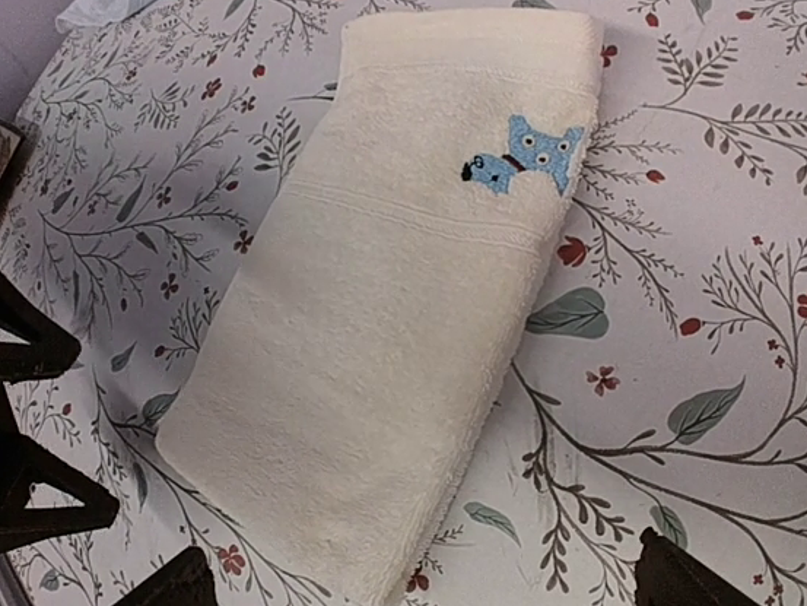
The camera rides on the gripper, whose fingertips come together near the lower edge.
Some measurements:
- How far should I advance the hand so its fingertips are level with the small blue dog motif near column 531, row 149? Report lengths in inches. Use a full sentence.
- Depth-wise, along the approach, the small blue dog motif near column 531, row 149 lies in front of the fingers by 5.1 inches.
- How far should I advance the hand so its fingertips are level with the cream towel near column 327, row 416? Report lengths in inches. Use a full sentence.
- Depth-wise, along the approach, the cream towel near column 327, row 416 lies in front of the fingers by 3.6 inches.
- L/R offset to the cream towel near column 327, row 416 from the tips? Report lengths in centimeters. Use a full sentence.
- Lining my fingers up with the cream towel near column 327, row 416 takes a sideways move of 3.6 centimeters to the left.
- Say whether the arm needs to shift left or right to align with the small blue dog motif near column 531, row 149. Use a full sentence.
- In the photo, the small blue dog motif near column 531, row 149 is found to the right of the gripper.
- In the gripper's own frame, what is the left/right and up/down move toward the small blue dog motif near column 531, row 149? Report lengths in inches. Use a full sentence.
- In gripper coordinates, pointing the fingers straight at the small blue dog motif near column 531, row 149 calls for a shift of 1.7 inches to the right and 2.8 inches up.
